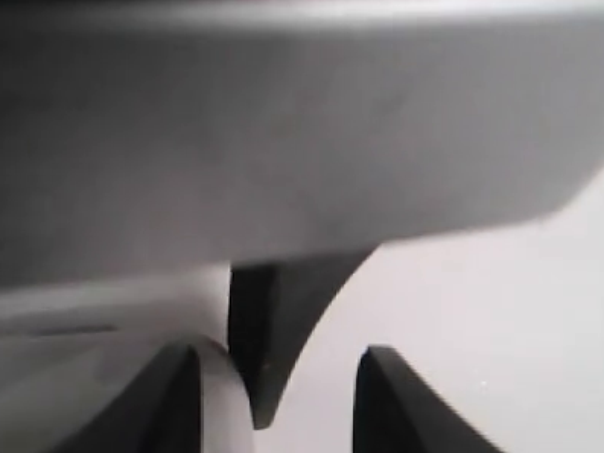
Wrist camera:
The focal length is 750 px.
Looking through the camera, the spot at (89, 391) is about 14.5cm away.
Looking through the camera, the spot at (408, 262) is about 20.3cm away.
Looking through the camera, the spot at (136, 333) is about 16.3cm away.
